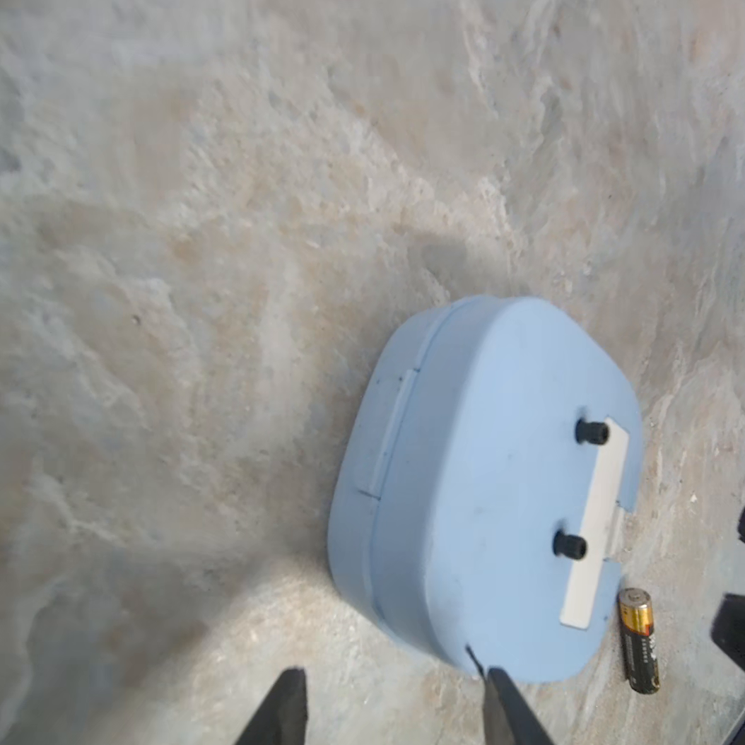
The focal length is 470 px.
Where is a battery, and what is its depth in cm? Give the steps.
Location: (634, 599)
Edges: (632, 588), (643, 693)
Apparent size = sqrt((643 - 632)**2 + (693 - 588)**2) = 106 px
True size ~ 5.1 cm
Distance = focal length * true size / apparent size = 470 * 5.1 / 106 = 22.6 cm
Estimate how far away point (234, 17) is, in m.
0.11
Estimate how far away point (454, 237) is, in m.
0.15
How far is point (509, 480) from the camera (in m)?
0.11
